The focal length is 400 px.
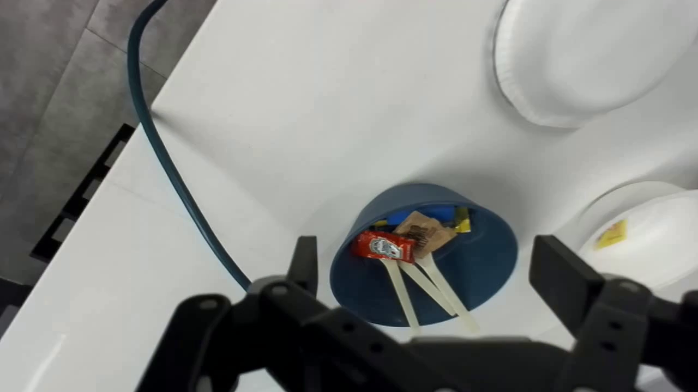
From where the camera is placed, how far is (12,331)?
1.594ft

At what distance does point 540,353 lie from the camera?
3.61 inches

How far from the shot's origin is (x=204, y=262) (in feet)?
1.422

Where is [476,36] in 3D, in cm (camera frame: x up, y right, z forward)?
(11.9, 9.2, 29.6)

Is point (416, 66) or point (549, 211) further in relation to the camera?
point (549, 211)

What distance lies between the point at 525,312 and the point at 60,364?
0.640 m

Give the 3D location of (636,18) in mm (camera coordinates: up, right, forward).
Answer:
(117, 185, 261)

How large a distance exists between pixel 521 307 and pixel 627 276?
145mm

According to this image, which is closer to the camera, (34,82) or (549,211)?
(549,211)

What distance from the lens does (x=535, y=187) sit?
0.401m

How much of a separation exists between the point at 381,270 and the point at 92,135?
1194 mm

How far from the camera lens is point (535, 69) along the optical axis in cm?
29.3

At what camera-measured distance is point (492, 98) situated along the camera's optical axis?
0.331 meters

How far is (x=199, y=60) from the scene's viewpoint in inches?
11.49

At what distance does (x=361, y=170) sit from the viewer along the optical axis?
369 millimetres

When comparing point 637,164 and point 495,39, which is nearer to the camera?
point 495,39

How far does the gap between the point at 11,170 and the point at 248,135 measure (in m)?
1.396

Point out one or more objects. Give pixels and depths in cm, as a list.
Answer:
- yellow sachet (611, 234): 43.5 cm
